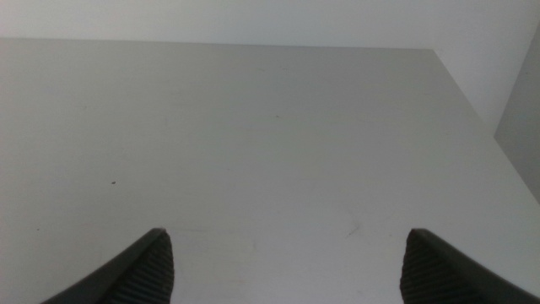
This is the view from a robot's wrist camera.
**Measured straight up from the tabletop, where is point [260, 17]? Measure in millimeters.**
Around 42 mm.

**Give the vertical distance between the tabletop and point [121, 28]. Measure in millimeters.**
Around 16 mm.

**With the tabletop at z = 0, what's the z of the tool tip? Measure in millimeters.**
Around 132 mm.

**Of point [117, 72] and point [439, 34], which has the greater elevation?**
Point [439, 34].

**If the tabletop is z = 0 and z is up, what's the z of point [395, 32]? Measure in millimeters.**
Around 25 mm.

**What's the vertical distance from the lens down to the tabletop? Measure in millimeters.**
Around 227 mm.

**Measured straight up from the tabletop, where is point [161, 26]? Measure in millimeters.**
Around 22 mm.

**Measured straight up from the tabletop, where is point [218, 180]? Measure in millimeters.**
Around 0 mm.

